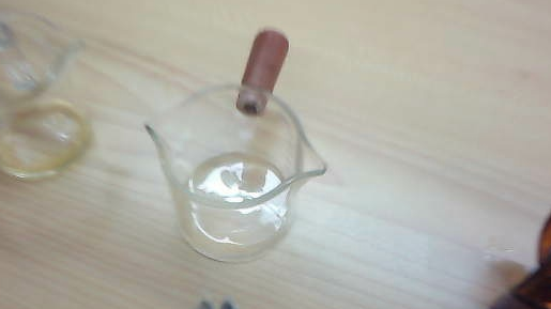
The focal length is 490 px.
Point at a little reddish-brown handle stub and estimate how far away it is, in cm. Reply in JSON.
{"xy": [270, 46], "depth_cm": 24.3}
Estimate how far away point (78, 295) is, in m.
0.22
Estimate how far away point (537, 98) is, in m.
0.28
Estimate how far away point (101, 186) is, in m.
0.25
